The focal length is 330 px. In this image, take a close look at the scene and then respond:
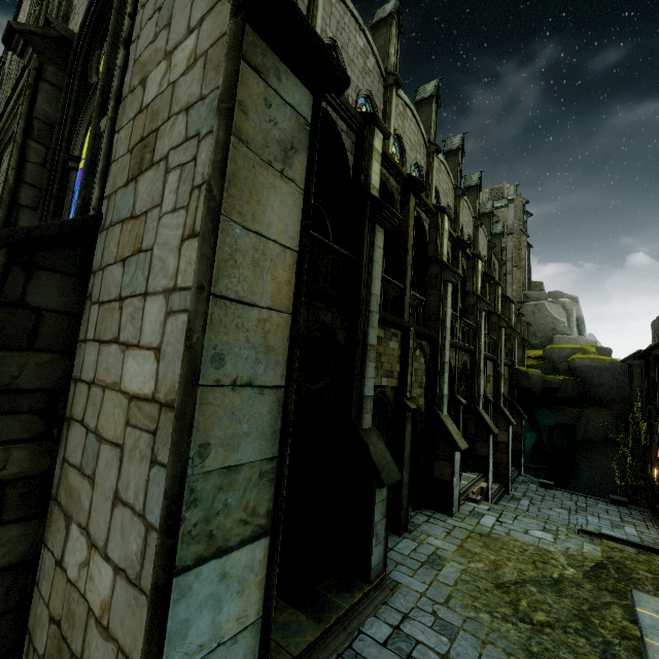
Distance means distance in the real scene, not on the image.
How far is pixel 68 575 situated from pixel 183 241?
10.2 ft

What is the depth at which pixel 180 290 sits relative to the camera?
2486mm

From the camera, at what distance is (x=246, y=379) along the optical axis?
2.41 m

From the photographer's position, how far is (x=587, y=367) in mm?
29062

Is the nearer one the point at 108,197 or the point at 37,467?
the point at 37,467

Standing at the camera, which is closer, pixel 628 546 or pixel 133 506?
pixel 133 506

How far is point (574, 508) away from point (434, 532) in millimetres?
15172

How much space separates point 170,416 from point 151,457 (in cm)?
35

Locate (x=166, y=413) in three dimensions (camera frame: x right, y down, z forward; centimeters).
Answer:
(-116, 60, 235)

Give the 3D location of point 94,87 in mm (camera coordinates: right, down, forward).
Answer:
(-4044, -4168, 5664)

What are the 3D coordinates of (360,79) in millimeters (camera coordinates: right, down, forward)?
(1453, -11551, 15242)

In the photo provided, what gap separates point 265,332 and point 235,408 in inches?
23.9

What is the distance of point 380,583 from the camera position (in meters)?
7.51

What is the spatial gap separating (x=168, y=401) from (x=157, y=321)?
68 cm

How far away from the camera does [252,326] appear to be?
2.46m

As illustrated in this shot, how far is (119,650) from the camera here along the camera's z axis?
7.40ft

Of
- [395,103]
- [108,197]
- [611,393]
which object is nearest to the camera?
[108,197]

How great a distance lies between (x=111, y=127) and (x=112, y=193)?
93cm

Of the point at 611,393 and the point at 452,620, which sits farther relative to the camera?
the point at 611,393

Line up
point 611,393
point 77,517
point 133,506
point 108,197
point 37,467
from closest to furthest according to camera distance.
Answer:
point 133,506 → point 77,517 → point 37,467 → point 108,197 → point 611,393

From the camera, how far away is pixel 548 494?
72.0 ft

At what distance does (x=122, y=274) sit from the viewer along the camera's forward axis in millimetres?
3215

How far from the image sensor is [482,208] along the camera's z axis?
36.8m
